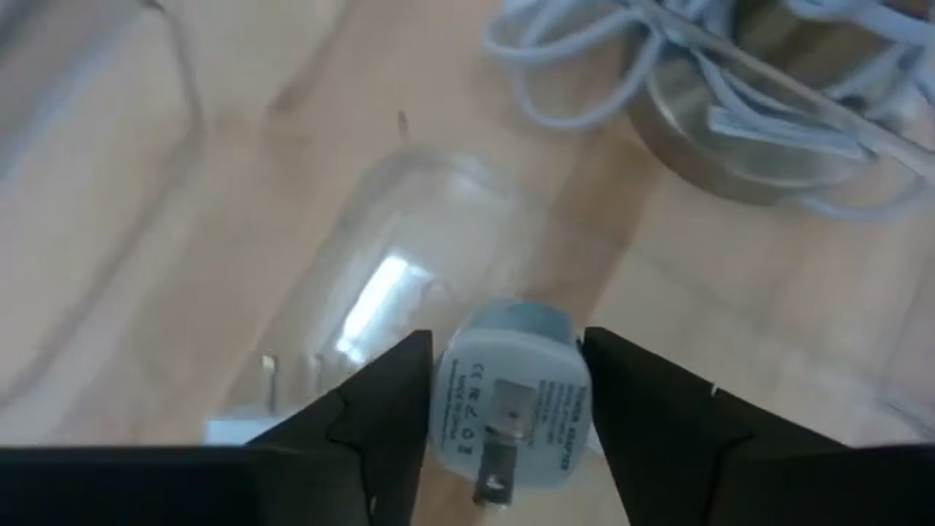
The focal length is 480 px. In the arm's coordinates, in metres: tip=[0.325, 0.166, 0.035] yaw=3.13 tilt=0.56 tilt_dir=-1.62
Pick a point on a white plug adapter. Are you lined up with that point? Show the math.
White plug adapter: pixel (510, 409)
Going straight down, the gripper lands at: (514, 350)
Error right in the picture ≈ -0.003 m
Error up in the picture ≈ -0.011 m
Picture right, in the arm's axes = (cos(yaw), sin(yaw)) = (cos(3.13), sin(3.13)) = (-1.000, 0.012)
Picture up, in the arm's axes = (-sin(yaw), cos(yaw)) = (-0.012, -1.000)
Move = error right × picture right + error up × picture up = -0.003 × (-1.000, 0.012) + (-0.011) × (-0.012, -1.000) = (0.003, 0.011) m
New position = tip + move = (0.325, 0.166) + (0.003, 0.011) = (0.328, 0.177) m
Length of the move = √(0.003² + 0.011²) = 0.011 m
Lined up (within 0.02 m)? 0.011 < 0.02, so yes
